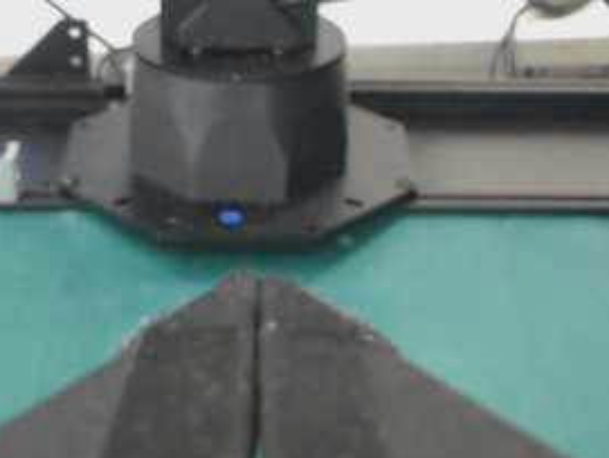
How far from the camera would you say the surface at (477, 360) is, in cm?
69.6 cm
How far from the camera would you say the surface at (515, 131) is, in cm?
92.0 cm
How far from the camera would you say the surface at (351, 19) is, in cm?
113.9 cm
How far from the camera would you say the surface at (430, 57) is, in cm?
110.9 cm
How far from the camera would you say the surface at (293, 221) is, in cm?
77.5 cm
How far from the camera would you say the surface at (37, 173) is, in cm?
84.5 cm
